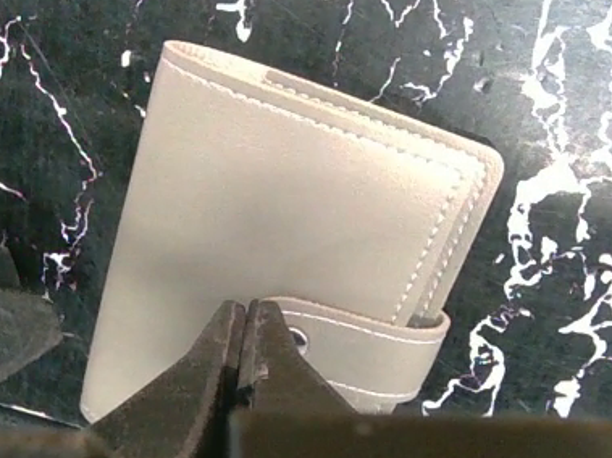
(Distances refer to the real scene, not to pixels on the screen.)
Compute the norm of the vector from pixel x=383, y=76 to pixel x=470, y=4. -> 0.9 inches
What's the spatial distance between pixel x=20, y=341 and pixel x=157, y=21? -> 3.3 inches
How far is pixel x=20, y=341 from me, looking through this camera? -> 6.5 inches
